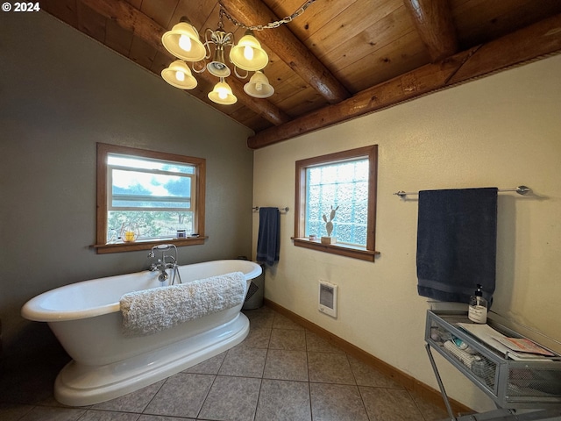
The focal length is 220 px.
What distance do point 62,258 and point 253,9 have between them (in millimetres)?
2586

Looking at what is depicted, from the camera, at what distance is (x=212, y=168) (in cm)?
286

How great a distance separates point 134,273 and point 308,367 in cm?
195

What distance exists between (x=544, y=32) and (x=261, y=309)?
10.7ft

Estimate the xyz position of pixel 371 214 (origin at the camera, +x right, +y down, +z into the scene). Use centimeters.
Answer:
(78, 3, 186)

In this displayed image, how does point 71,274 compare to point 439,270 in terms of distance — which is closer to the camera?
point 439,270

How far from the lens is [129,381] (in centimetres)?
157

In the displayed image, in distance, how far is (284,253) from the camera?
2.71m

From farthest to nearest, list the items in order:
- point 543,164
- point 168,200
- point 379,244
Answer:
1. point 168,200
2. point 379,244
3. point 543,164

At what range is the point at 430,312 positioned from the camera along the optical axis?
1.31 meters

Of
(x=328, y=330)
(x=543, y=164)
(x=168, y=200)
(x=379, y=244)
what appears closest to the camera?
(x=543, y=164)

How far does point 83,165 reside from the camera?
6.72 ft

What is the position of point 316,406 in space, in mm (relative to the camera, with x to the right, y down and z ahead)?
(249, 1339, 1478)

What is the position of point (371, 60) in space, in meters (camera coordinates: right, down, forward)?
(0.70, -1.16, 1.67)

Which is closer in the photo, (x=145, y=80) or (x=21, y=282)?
(x=21, y=282)

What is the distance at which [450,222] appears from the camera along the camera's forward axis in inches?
55.0

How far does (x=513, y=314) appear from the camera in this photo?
1244 millimetres

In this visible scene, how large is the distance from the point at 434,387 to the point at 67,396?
8.18 feet

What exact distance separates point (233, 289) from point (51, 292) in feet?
4.55

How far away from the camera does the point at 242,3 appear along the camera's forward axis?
1.37 m

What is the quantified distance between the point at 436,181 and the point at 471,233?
0.40m

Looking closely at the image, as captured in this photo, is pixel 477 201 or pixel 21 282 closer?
pixel 477 201

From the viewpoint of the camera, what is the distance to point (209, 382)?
1654 millimetres
